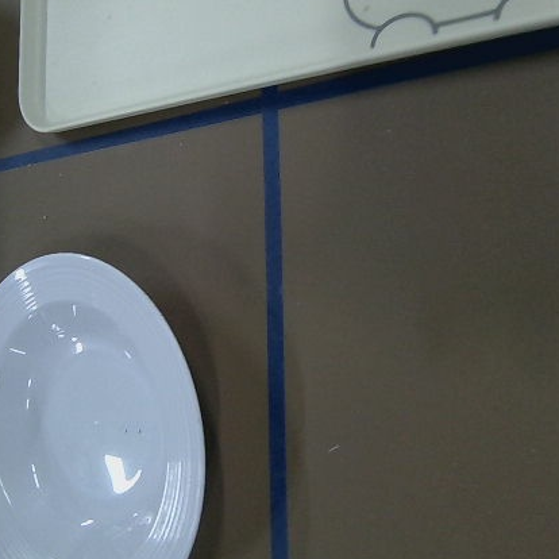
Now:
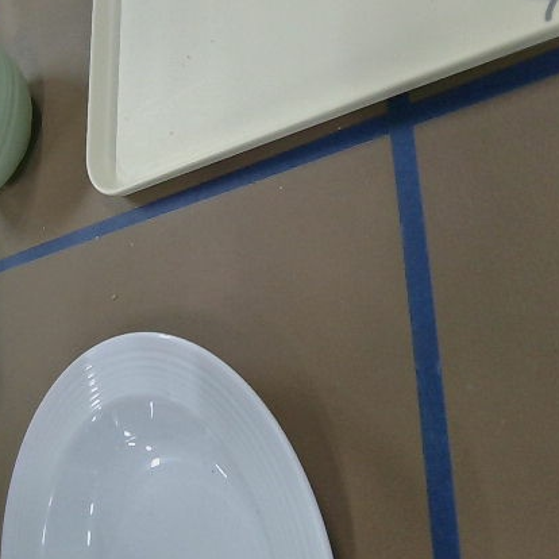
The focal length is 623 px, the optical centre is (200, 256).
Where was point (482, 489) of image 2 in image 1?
[299, 370]
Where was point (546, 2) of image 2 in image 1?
[372, 32]
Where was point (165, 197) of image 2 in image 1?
[89, 138]
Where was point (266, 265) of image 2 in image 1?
[168, 204]
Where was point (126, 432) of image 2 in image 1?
[56, 327]
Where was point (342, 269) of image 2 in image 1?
[222, 213]
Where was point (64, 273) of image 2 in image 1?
[0, 193]
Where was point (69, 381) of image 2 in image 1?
[10, 287]
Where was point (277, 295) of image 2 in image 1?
[175, 228]
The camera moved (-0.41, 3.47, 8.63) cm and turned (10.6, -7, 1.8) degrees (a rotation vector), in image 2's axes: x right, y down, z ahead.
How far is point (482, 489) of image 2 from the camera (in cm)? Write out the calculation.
Match in image 1: (299, 370)
Lens distortion: small
Without the rotation = (299, 370) rotated by (-10.6, 7, -1.8) degrees = (393, 495)
Parallax in x = 393 − 482 = -89 px
Pixels from centre = 393 − 200 = 193 px
Depth = (focal length × move right − pixels from centre × move ahead) ÷ parallax = (623 × (-0.41) − 193 × 8.63) ÷ (-89) = (-255.43 − 1665.59) ÷ (-89) = -1921.02 ÷ (-89) = 21.6 cm
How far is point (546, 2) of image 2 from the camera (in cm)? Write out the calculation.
Match in image 1: (372, 32)
Lens distortion: small
Without the rotation = (372, 32) rotated by (-10.6, 7, -1.8) degrees = (441, 143)
Parallax in y = 143 − 2 = 141 px
Pixels from centre = 143 − 256 = -113 px
Depth = (focal length × move down − pixels from centre × move ahead) ÷ parallax = (623 × 3.47 − (-113) × 8.63) ÷ 141 = (2161.81 − (-975.19)) ÷ 141 = 3137 ÷ 141 = 22.2 cm
